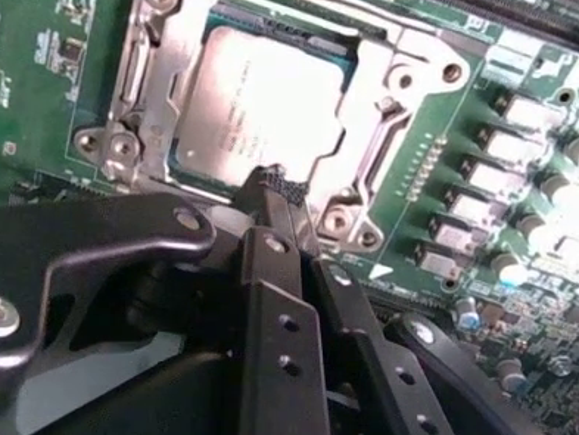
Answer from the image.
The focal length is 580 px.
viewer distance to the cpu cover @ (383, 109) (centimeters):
17.1
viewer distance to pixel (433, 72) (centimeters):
16.6
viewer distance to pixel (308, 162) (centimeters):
17.4
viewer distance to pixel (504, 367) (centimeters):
20.9
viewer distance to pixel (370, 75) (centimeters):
16.2
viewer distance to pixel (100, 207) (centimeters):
10.0
